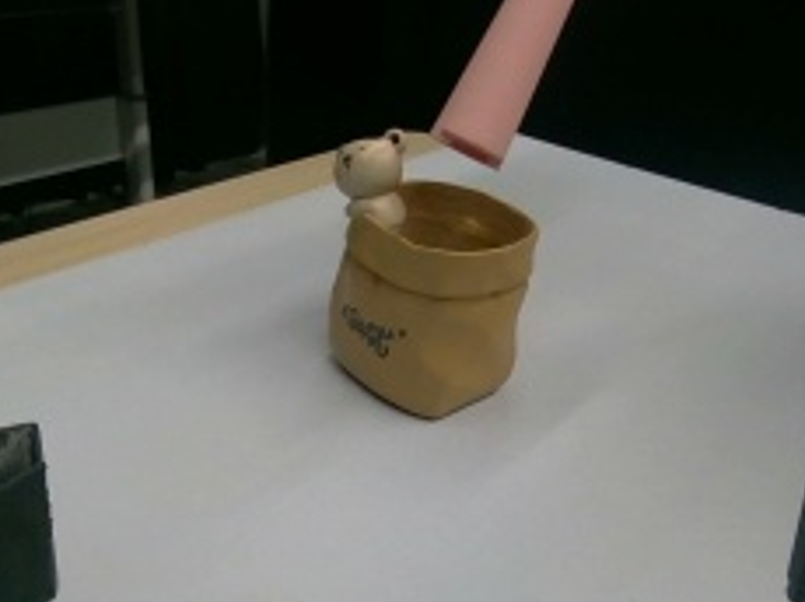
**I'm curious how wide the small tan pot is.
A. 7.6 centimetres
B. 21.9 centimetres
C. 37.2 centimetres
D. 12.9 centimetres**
A.

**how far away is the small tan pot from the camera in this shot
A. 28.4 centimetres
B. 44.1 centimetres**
A.

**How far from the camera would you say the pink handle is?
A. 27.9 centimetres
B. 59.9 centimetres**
A.

